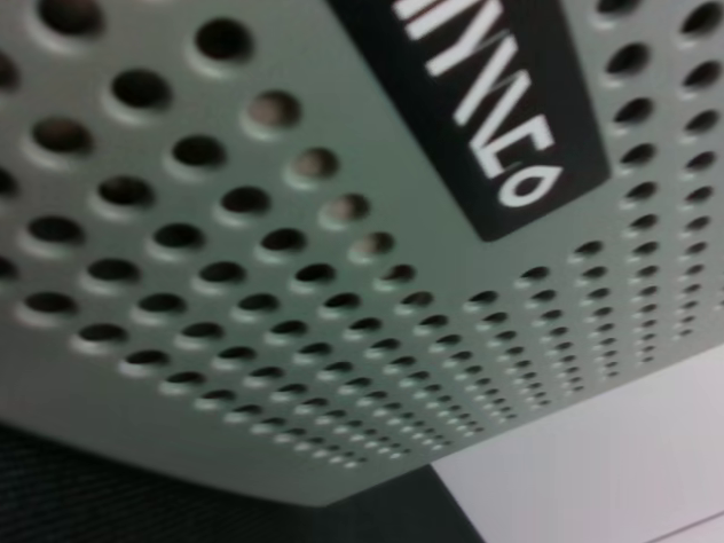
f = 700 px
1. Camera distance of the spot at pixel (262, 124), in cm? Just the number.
8.1
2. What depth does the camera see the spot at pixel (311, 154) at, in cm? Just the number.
8.8
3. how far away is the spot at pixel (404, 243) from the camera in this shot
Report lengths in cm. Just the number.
10.6
